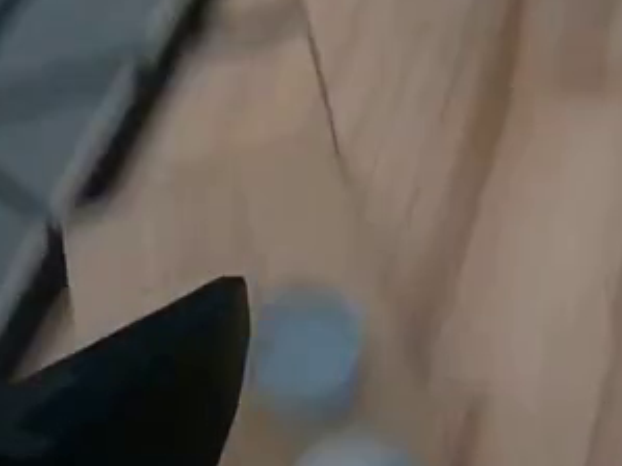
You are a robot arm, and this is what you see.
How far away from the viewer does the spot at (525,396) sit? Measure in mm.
~436 mm
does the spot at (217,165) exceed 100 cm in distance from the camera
No
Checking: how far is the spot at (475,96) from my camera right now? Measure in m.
~0.529 m
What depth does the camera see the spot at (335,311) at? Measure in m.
~0.382 m
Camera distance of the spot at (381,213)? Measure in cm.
~50.4 cm
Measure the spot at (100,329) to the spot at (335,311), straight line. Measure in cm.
~16.7 cm
